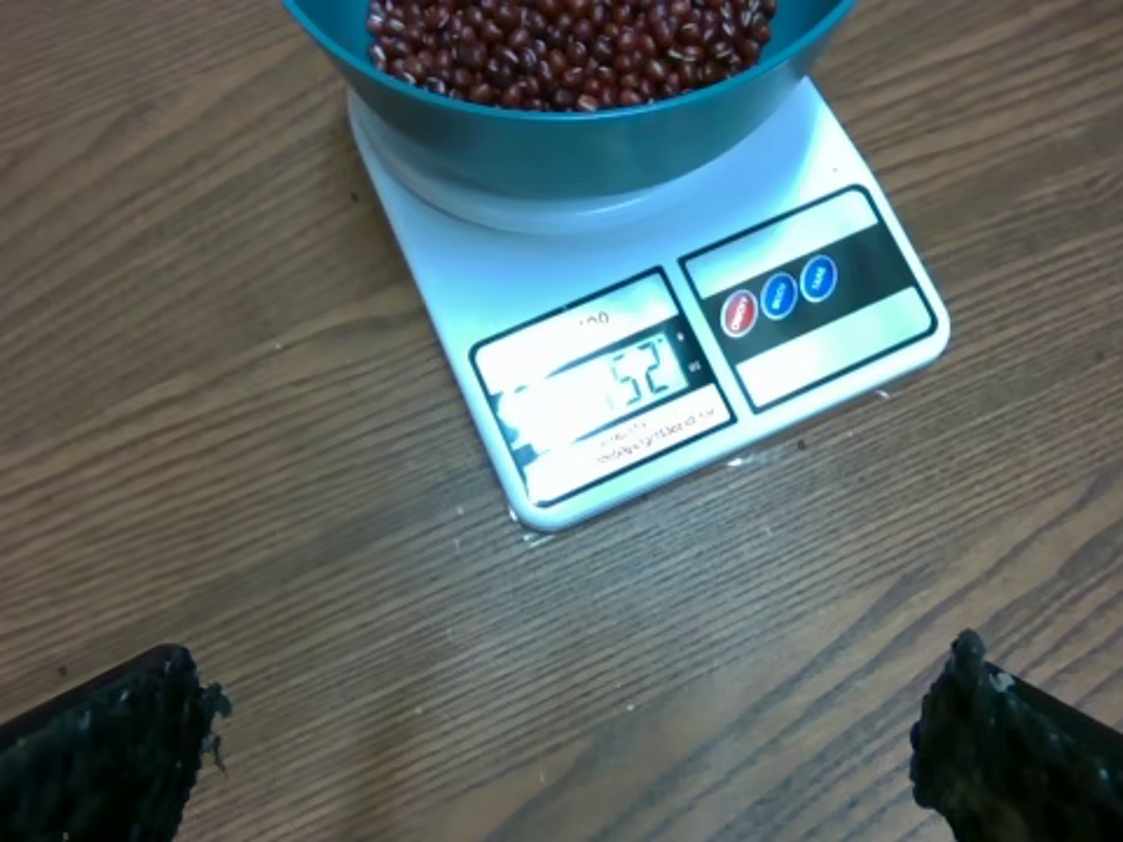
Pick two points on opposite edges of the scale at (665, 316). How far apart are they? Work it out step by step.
Actual size ≈ 15.1 cm
Opposite edges: (433, 324), (847, 140)
Size in pixels = √((847 − 433)² + (324 − 140)²) = 453 px
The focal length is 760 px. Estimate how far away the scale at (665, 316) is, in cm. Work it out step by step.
Depth = focal length × actual size / size in pixels = 760 × 15.1 / 453 = 25.3 cm
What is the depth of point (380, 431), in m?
0.252
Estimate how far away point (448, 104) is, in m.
0.166
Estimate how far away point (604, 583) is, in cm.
23.6
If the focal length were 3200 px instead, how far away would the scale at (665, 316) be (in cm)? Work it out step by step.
Depth = focal length × actual size / size in pixels = 3200 × 15.1 / 453 = 106.7 cm
